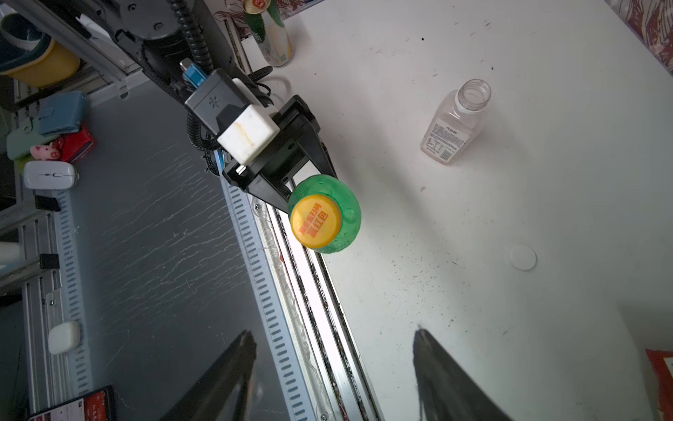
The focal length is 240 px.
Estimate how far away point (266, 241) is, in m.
0.448
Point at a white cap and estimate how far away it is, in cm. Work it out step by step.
Pixel: (522, 257)
Endpoints: (519, 270), (525, 245)
Apparent size = sqrt((525 - 519)^2 + (270 - 245)^2) = 26 px
Actual size ≈ 4.1 cm
Distance from the camera = focal length * actual size / apparent size = 240 * 4.1 / 26 = 37.8 cm
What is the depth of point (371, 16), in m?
0.522
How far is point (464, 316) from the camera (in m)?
0.387
